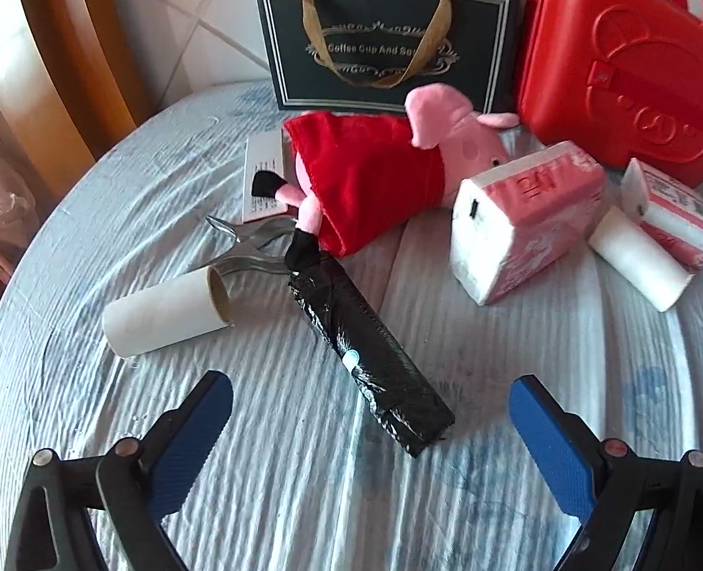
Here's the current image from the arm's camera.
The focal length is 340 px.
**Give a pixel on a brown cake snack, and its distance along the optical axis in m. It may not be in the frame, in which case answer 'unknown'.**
unknown

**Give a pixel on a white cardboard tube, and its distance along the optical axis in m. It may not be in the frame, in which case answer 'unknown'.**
(164,313), 0.21 m

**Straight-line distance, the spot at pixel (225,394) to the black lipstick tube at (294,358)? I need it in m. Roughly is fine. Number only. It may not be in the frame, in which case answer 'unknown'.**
unknown

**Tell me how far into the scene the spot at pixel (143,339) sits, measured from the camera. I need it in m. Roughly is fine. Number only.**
0.21

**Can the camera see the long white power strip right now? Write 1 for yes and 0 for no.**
0

